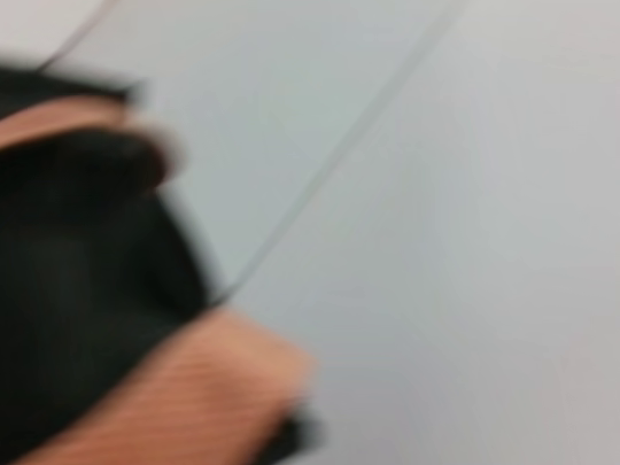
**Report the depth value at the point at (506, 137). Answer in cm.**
56.4 centimeters

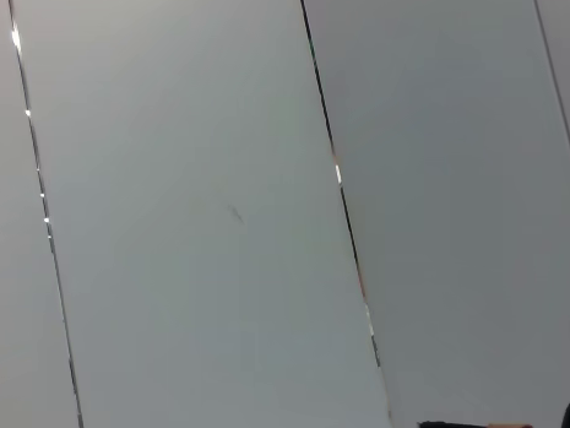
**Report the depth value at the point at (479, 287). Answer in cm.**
89.1 centimeters

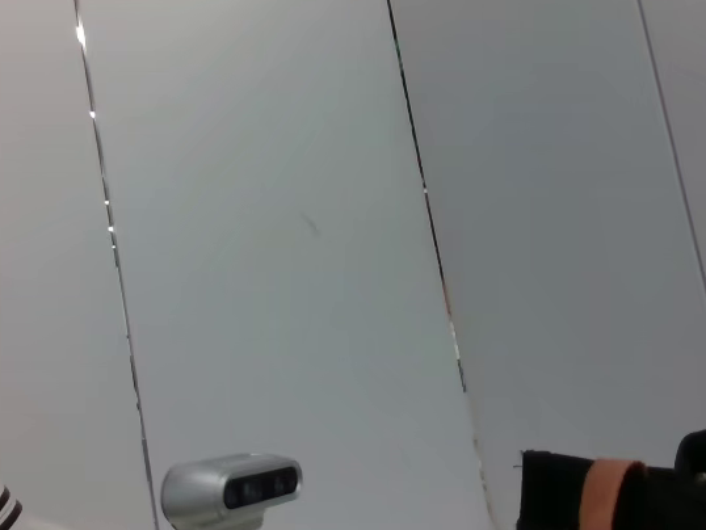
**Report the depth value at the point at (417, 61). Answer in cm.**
99.0 centimeters

